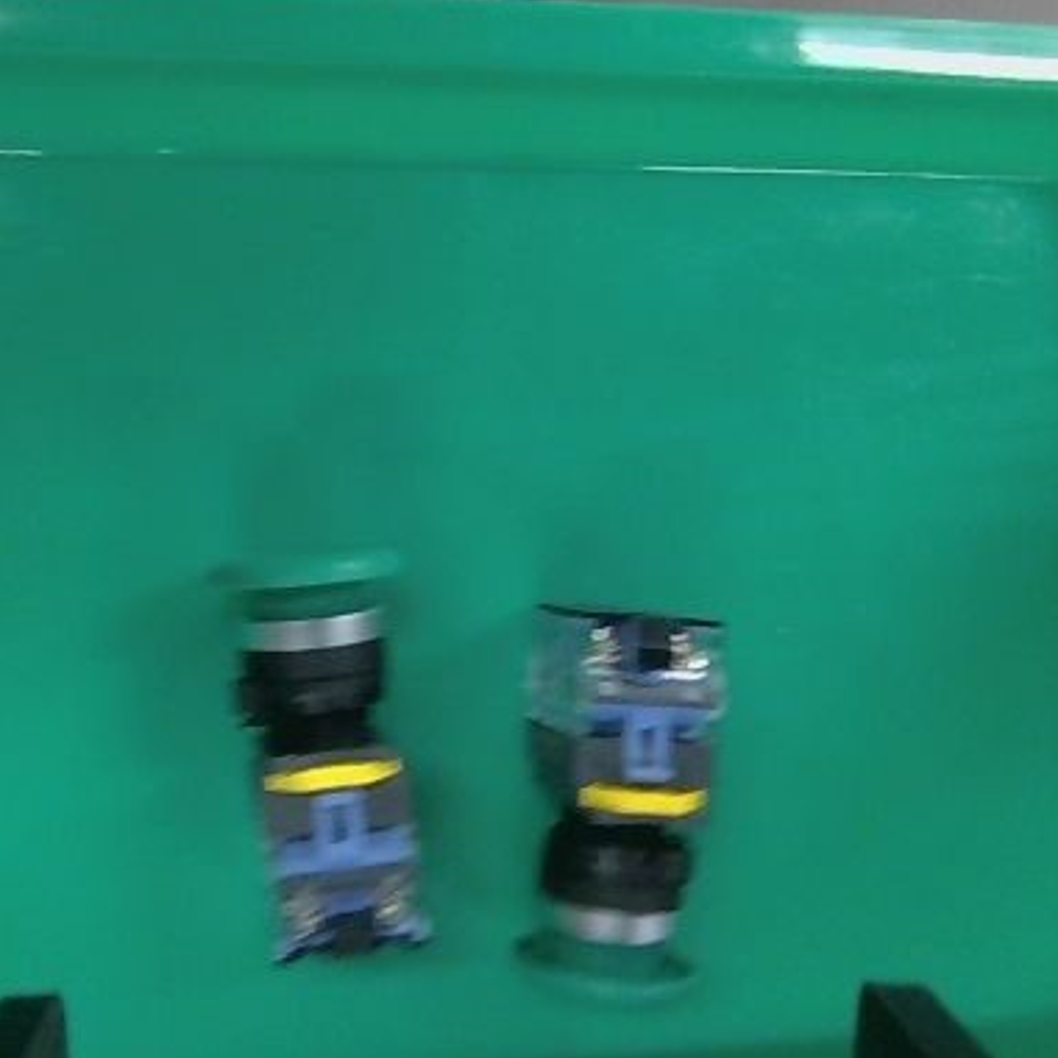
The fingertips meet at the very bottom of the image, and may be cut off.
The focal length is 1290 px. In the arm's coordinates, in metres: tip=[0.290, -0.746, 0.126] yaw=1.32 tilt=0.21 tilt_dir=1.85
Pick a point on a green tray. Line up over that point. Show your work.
Green tray: pixel (803, 329)
Spot straight below the gripper: (345, 869)
Gap right in the image ≈ 0.111 m
Gap up in the image ≈ 0.109 m
Image right, in the arm's axes = (cos(yaw), sin(yaw)) = (cos(1.32), sin(1.32)) = (0.248, 0.969)
Image up, in the arm's axes = (-sin(yaw), cos(yaw)) = (-0.969, 0.248)
Move = gap right × image right + gap up × image up = 0.111 × (0.248, 0.969) + 0.109 × (-0.969, 0.248) = (-0.078, 0.135) m
Goal = tip + move = (0.290, -0.746) + (-0.078, 0.135) = (0.212, -0.611) m
Length of the move = √((-0.078)² + 0.135²) = 0.156 m
Lined up before the move (within 0.02 m)? 0.156 ≥ 0.02, so no
